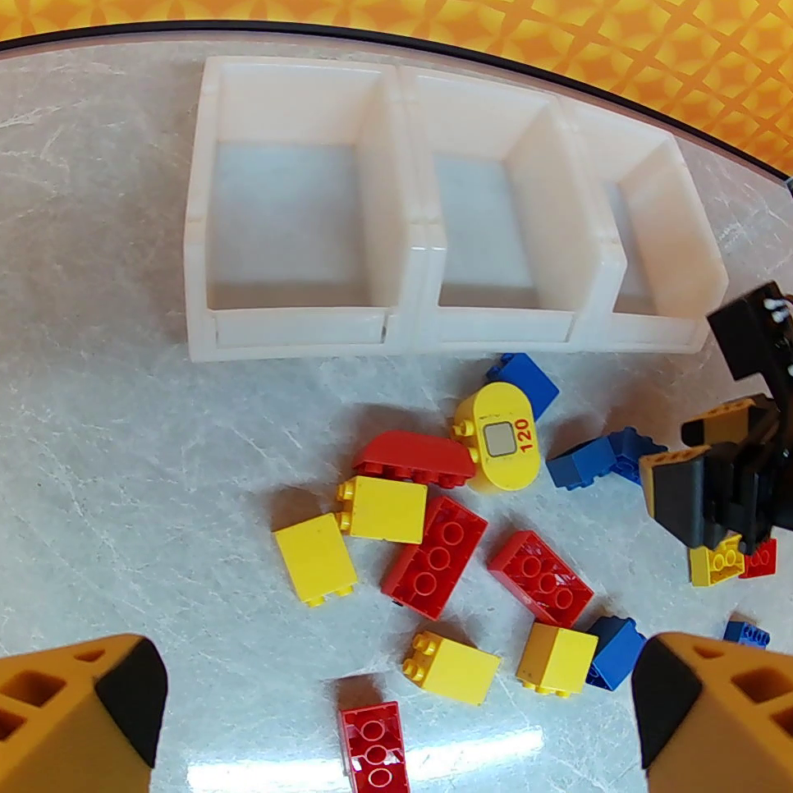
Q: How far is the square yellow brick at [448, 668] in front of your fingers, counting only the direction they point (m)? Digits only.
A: 0.108
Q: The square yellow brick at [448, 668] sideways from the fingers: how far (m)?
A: 0.044 to the right
